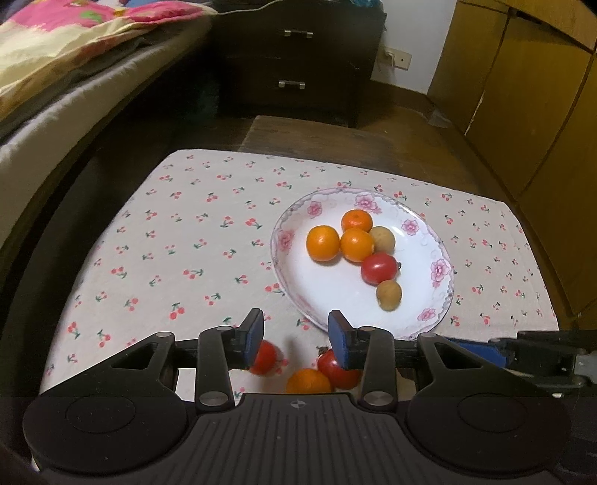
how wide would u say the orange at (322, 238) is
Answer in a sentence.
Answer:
Edge to edge, the orange at (322, 238) spans 1.3 in.
